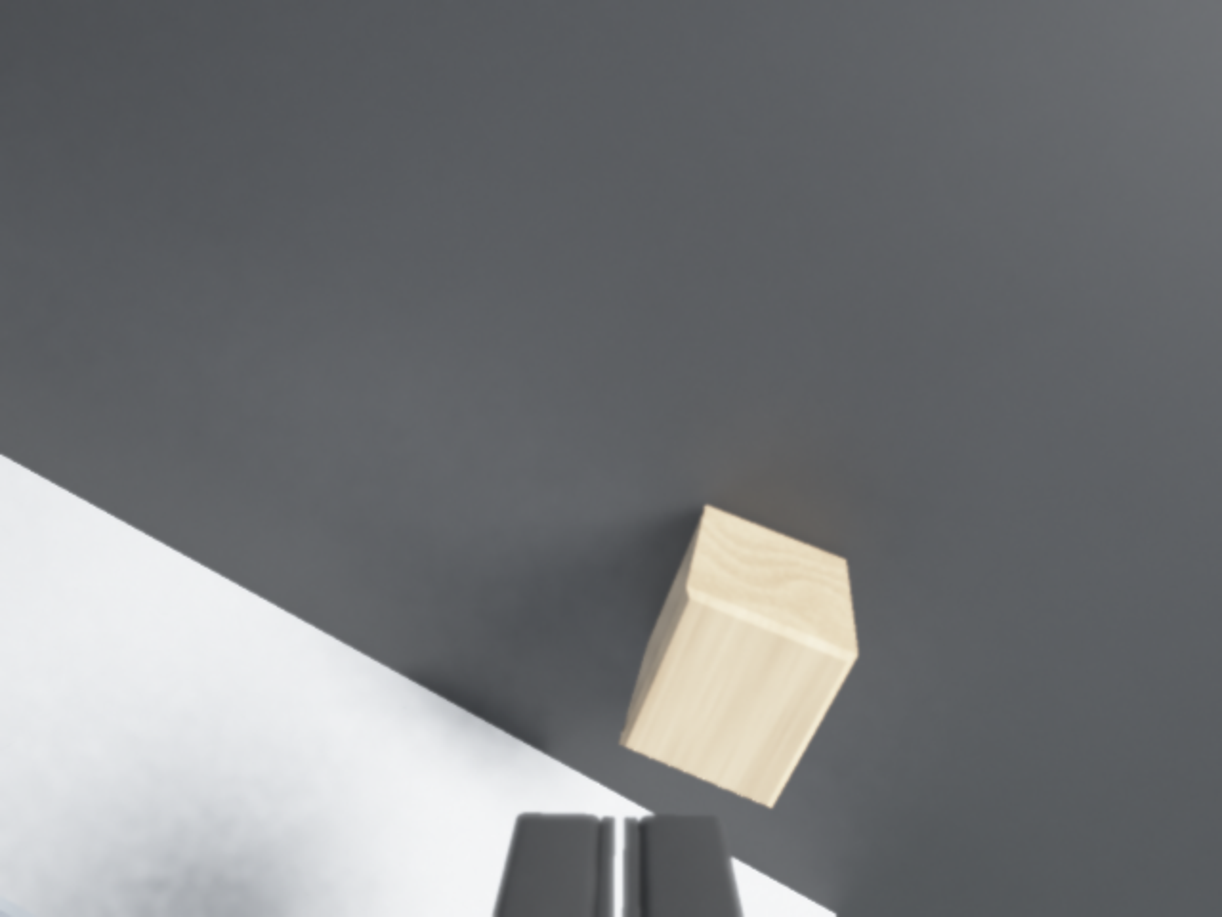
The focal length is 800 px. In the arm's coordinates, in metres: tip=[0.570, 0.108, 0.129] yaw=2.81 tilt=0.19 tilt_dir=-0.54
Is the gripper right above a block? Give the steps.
Block: pixel (743, 658)
Going straight down, the gripper lands at: (670, 652)
Gap right in the picture ≈ 0.012 m
Gap up in the picture ≈ 0.001 m
Picture right, in the arm's axes = (cos(yaw), sin(yaw)) = (cos(2.81), sin(2.81)) = (-0.946, 0.326)
Picture up, in the arm's axes = (-sin(yaw), cos(yaw)) = (-0.326, -0.946)
Move = gap right * picture right + gap up * picture up = 0.012 * (-0.946, 0.326) + 0.001 * (-0.326, -0.946) = (-0.012, 0.003) m
New position = tip + move = (0.570, 0.108) + (-0.012, 0.003) = (0.558, 0.111) m
Length of the move = sqrt((-0.012)^2 + 0.003^2) = 0.012 m
Lined up (within 0.02 m)? 0.012 < 0.02, so yes
